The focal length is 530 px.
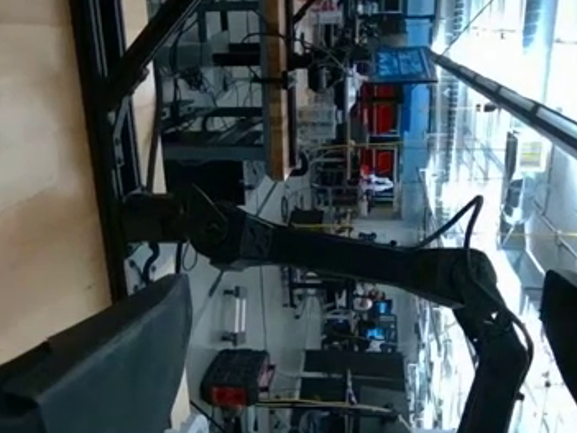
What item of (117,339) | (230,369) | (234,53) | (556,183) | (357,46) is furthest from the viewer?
(556,183)

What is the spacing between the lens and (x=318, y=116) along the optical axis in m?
2.288

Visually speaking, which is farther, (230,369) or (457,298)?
(230,369)

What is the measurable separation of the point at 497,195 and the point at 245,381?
2.785 metres

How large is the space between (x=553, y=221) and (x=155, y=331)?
494.7cm

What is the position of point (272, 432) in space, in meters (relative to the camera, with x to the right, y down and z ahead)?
(-0.121, 1.644, 4.105)

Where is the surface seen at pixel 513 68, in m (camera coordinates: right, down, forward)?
(1.979, -1.298, 4.579)

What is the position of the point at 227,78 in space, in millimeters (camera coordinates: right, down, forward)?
(-369, -847, 3284)

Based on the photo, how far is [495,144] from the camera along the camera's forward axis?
4679 millimetres

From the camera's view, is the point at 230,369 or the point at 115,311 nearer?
the point at 115,311

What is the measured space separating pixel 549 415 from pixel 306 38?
3.717 meters

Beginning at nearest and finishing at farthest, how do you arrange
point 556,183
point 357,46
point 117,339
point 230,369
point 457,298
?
1. point 117,339
2. point 457,298
3. point 357,46
4. point 230,369
5. point 556,183

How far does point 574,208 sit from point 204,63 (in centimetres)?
312.2

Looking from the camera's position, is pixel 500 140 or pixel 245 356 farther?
pixel 500 140

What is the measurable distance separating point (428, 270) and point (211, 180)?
5.703 feet

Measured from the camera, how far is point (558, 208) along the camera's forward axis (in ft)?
14.378

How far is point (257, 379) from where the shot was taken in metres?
3.624

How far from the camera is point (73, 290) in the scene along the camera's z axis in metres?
0.533

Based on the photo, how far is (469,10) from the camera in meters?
4.763

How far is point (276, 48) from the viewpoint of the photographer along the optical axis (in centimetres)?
173.9

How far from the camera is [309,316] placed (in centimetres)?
541.9

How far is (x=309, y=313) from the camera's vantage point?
213.50 inches

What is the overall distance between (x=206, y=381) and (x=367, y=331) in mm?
1811
